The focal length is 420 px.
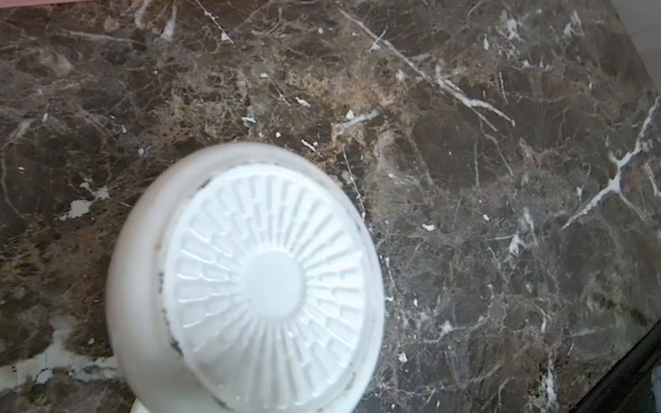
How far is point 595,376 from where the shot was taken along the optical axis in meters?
0.36

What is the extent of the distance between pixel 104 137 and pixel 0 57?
5.8cm

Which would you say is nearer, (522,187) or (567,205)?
(522,187)

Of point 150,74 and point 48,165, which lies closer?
point 48,165

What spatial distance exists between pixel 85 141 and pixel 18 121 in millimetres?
30

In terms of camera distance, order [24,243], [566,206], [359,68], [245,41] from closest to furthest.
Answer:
[24,243], [245,41], [359,68], [566,206]

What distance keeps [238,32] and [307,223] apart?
16.1 cm

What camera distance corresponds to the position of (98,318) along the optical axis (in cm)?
16.8

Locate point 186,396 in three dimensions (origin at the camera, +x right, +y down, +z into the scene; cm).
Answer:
(-3.8, 4.6, 10.4)

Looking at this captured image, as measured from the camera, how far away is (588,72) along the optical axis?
1.576ft

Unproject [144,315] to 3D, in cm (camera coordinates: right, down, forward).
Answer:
(-4.9, 2.7, 10.3)

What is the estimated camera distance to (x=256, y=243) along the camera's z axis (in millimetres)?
127

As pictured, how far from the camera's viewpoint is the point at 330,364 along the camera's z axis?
0.13m

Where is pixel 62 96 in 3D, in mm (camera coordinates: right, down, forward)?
(-130, -50, 180)

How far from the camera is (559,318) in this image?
35.4cm

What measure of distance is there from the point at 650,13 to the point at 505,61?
0.32m

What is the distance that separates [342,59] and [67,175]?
7.60 inches

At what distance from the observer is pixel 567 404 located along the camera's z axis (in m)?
0.34

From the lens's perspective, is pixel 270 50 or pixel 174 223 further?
pixel 270 50

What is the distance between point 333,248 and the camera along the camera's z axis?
14.2 centimetres

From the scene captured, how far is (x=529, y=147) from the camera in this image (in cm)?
39.1

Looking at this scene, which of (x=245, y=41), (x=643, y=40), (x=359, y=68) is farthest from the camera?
(x=643, y=40)

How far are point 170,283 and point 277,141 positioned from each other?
152 millimetres
